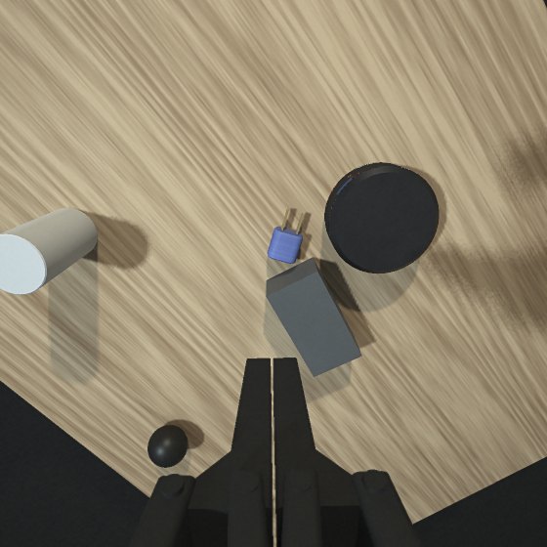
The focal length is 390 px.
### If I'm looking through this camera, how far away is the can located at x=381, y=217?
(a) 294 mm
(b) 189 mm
a

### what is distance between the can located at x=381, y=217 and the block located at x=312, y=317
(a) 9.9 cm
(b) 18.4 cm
a

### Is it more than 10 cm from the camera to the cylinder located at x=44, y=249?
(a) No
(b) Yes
b

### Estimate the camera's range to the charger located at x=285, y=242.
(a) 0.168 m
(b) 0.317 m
b

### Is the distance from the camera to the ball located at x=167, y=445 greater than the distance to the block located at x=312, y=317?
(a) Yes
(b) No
a

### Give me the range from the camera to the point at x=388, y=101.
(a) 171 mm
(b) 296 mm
b

